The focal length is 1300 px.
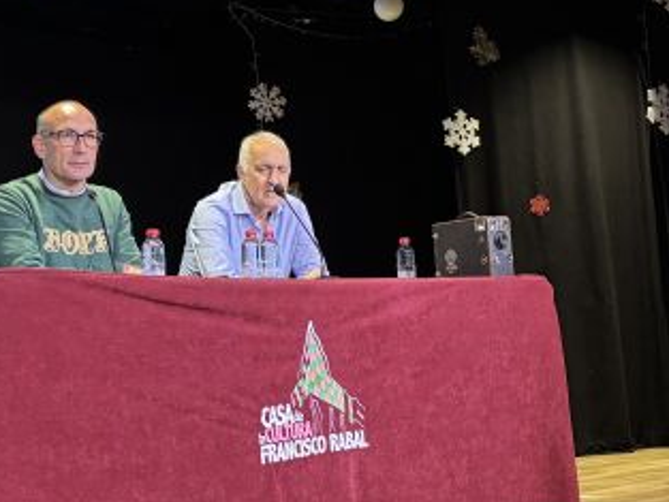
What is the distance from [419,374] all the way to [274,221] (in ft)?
2.99

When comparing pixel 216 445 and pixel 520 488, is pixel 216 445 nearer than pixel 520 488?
Yes

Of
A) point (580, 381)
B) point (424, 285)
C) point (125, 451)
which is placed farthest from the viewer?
point (580, 381)

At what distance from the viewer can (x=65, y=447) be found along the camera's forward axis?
263 centimetres

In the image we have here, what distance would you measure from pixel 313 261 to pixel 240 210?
29 centimetres

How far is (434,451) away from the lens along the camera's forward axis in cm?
345

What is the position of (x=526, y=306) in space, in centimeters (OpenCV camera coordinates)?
(56, 16, 380)

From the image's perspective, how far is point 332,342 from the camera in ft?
10.6

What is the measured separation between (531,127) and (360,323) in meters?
3.67

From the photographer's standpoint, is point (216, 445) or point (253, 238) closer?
point (216, 445)

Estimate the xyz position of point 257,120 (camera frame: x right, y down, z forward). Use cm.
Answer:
(-46, -79, 779)

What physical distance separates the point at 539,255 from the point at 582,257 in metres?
0.24

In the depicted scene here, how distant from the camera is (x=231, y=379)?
297cm

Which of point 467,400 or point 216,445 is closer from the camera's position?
point 216,445

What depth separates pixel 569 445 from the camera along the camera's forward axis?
12.5 feet

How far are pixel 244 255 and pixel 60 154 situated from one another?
24.7 inches

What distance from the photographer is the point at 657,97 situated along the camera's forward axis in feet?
17.9

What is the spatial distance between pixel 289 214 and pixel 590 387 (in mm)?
2922

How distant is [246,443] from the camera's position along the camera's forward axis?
297 centimetres

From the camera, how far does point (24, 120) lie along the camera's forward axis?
289 inches

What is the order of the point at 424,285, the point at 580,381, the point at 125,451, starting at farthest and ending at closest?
the point at 580,381, the point at 424,285, the point at 125,451

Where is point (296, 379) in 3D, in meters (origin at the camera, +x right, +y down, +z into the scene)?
(-0.09, 0.30, 3.10)

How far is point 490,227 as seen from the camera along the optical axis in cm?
383
